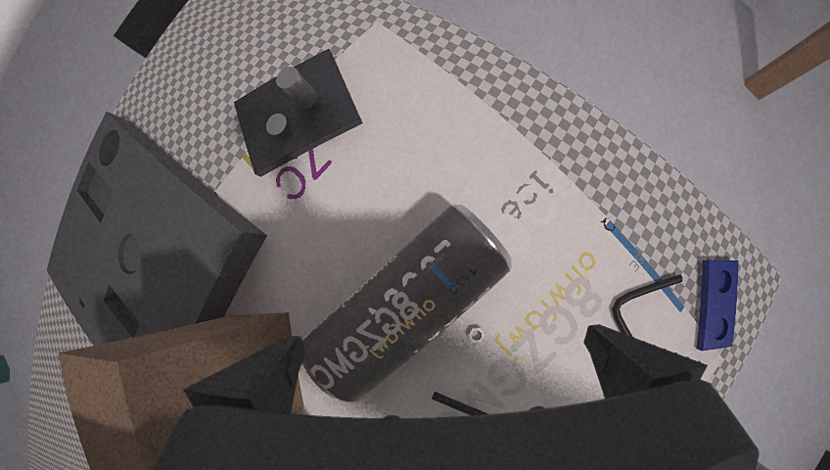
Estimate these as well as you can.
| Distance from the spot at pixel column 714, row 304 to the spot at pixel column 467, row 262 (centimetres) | 20.6 |
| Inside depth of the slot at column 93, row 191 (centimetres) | 1.4 |
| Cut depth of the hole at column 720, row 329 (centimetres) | 0.5 |
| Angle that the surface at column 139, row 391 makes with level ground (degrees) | 90 |
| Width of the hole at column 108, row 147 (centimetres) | 3.4 |
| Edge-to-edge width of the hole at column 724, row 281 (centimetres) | 1.8 |
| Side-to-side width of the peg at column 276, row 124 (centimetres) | 1.7 |
